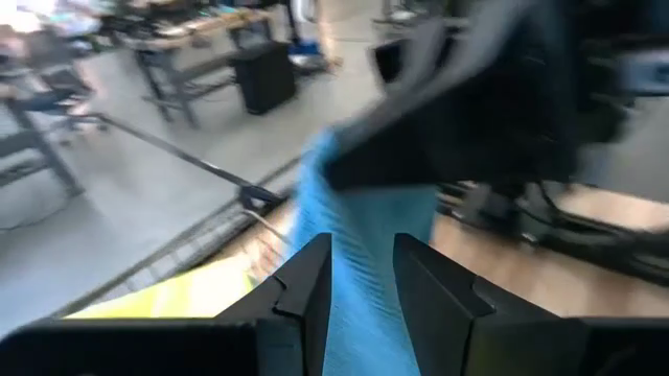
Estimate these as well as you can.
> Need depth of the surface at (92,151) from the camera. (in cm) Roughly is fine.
333 centimetres
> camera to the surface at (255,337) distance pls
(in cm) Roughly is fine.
3 centimetres
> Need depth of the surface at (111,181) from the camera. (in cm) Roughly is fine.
280 centimetres
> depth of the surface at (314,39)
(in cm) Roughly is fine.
444 centimetres
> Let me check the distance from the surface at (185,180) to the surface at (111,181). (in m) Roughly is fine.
0.71 metres
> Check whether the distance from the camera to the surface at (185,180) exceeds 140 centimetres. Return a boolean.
true
